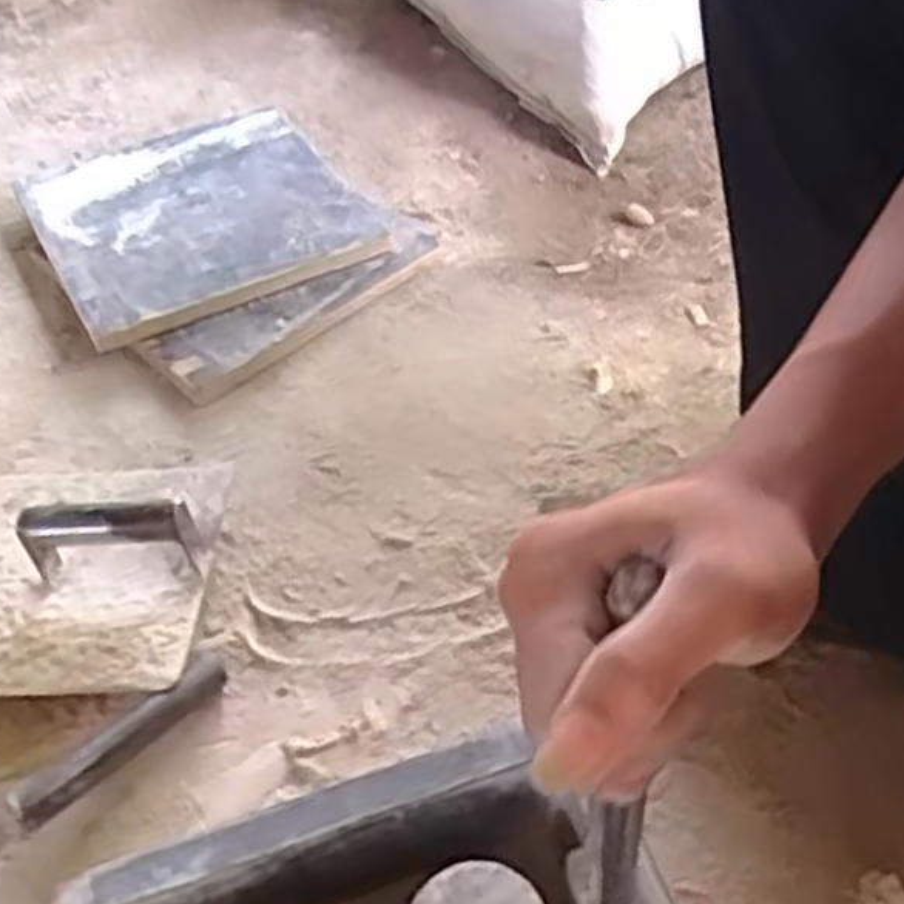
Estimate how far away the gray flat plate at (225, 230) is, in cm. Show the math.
Opposite edges: (77, 319), (382, 208)
Actual size ≈ 27.9 cm
Size in pixels = √((382 - 77)² + (319 - 208)²) = 325 px
Focal length ≈ 1090 px
Depth = focal length × actual size / size in pixels = 1090 × 27.9 / 325 = 93.6 cm
